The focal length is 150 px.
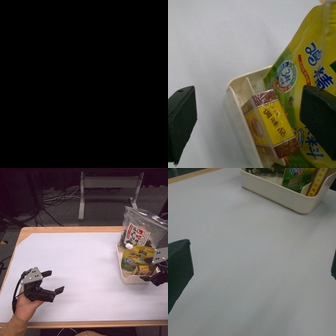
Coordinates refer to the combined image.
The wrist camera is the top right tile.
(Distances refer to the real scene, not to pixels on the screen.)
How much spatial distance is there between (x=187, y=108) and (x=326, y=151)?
7.4 centimetres

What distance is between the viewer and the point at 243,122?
170 mm

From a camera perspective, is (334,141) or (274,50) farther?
(274,50)

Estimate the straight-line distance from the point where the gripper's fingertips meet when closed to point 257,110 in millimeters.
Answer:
40

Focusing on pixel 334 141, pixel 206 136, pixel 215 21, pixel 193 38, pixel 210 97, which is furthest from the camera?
pixel 215 21

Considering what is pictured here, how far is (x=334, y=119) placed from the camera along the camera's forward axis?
7.3cm

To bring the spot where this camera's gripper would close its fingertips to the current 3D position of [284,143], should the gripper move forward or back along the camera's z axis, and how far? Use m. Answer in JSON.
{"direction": "forward", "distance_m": 0.026}

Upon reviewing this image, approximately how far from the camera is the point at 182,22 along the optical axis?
0.938 ft

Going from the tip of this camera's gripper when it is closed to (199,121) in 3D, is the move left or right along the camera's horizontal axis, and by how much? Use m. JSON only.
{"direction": "left", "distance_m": 0.080}

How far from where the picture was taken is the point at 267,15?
1.180 ft

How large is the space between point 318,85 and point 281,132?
0.177 ft

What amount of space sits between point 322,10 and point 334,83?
0.06m

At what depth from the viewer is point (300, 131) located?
0.16 metres

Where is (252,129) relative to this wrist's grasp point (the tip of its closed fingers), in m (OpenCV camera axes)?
(0.005, 0.045, 0.061)

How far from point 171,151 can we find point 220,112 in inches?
7.43

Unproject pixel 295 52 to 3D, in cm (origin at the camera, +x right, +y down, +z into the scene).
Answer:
(5.0, -3.7, 18.4)

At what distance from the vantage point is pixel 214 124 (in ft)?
0.80

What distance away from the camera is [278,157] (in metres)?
0.13

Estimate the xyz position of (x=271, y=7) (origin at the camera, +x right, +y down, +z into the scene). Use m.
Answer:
(0.047, -0.185, 0.374)

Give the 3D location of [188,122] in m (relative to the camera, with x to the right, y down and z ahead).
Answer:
(-0.036, 0.022, 0.082)

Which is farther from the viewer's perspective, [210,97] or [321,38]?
[210,97]

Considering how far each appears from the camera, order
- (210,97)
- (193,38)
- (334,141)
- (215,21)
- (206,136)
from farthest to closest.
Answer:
(215,21) → (193,38) → (210,97) → (206,136) → (334,141)

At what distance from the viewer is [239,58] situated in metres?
0.30

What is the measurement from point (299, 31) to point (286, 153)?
0.413 feet

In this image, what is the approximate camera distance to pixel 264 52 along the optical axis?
1.053 ft

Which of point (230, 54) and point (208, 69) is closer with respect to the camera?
point (208, 69)
